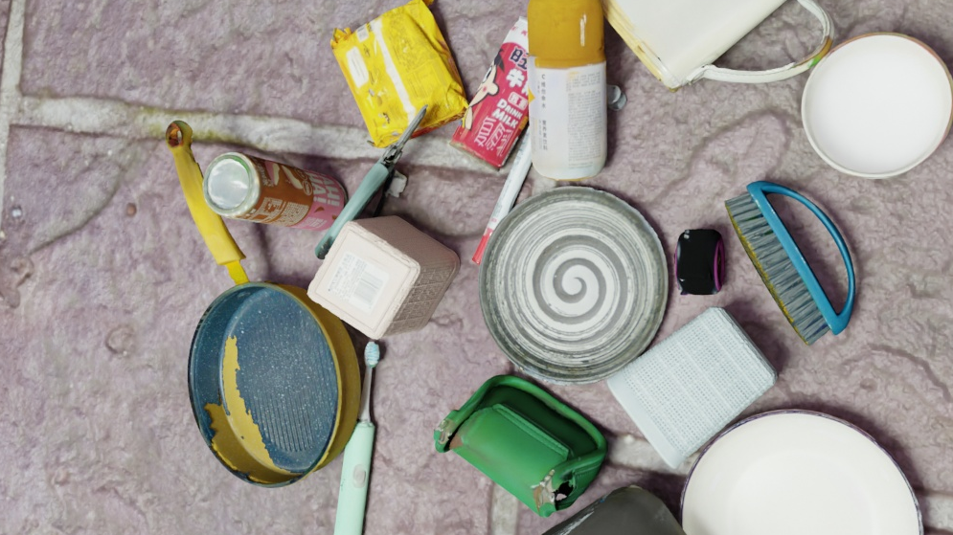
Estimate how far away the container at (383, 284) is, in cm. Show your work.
Edge pixels: (331, 246), (434, 312)
Real span parallel to the image plane ≈ 11.0 cm
Span in the image = √((434 − 331)² + (312 − 246)²) = 122 px
Focal length ≈ 880 px
Depth = focal length × real span ÷ span in the image = 880 × 11.0 ÷ 122 = 79.3 cm
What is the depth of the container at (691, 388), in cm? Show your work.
Edge pixels: (637, 428), (749, 338)
Real span parallel to the image plane ≈ 11.9 cm
Span in the image = √((749 − 637)² + (428 − 338)²) = 144 px
Depth = focal length × real span ÷ span in the image = 880 × 11.9 ÷ 144 = 72.7 cm
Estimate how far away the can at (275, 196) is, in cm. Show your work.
Edge pixels: (203, 176), (342, 209)
Real span parallel to the image plane ≈ 13.2 cm
Span in the image = √((342 − 203)² + (209 − 176)²) = 143 px
Depth = focal length × real span ÷ span in the image = 880 × 13.2 ÷ 143 = 81.2 cm
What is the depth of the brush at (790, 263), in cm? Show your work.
Edge pixels: (754, 181), (843, 330)
Real span parallel to the image plane ≈ 14.3 cm
Span in the image = √((843 − 754)² + (330 − 181)²) = 174 px
Depth = focal length × real span ÷ span in the image = 880 × 14.3 ÷ 174 = 72.3 cm
